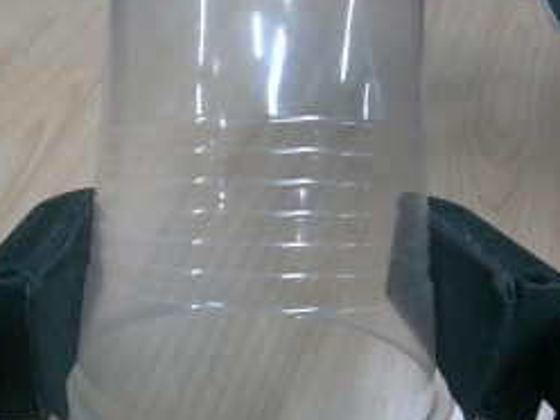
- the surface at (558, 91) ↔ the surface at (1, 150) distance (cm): 29.7
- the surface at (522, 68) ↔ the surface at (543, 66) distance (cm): 1.1
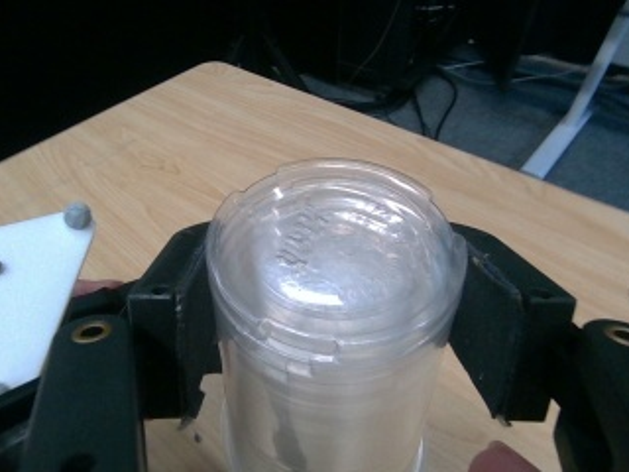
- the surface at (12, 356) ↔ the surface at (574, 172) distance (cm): 158.2
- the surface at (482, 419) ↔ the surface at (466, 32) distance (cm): 204.3
